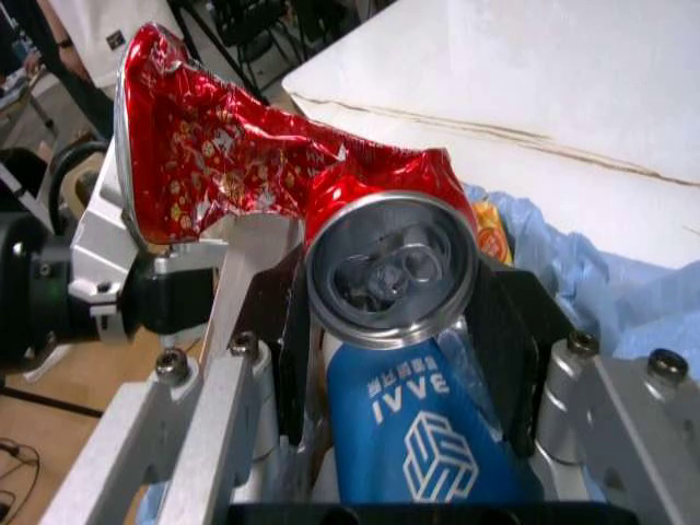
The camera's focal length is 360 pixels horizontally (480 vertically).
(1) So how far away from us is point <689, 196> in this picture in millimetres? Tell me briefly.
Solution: 296 mm, roughly.
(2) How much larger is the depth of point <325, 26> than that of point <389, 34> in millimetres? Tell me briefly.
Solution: by 1359 mm
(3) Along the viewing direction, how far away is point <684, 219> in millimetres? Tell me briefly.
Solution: Estimated at 287 mm.
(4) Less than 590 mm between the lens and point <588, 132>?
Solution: yes
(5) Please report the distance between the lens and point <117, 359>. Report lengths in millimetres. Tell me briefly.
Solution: Around 1666 mm.
